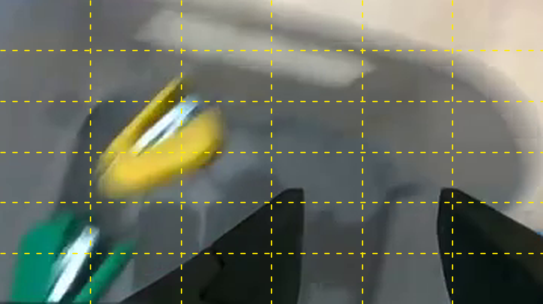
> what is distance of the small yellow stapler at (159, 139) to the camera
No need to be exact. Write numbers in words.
Seven inches.
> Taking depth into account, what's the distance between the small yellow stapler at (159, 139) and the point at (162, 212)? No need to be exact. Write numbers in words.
One inch.
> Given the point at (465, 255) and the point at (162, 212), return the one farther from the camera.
The point at (162, 212).
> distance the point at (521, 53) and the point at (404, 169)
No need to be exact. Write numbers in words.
Three inches.
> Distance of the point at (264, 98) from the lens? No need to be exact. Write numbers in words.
Seven inches.
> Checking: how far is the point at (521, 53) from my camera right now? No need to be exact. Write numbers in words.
Eight inches.
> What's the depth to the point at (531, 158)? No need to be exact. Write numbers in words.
Seven inches.
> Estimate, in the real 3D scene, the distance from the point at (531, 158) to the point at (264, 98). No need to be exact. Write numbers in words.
Four inches.
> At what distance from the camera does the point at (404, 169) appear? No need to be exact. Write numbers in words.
Seven inches.
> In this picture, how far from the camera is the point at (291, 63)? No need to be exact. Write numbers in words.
Eight inches.
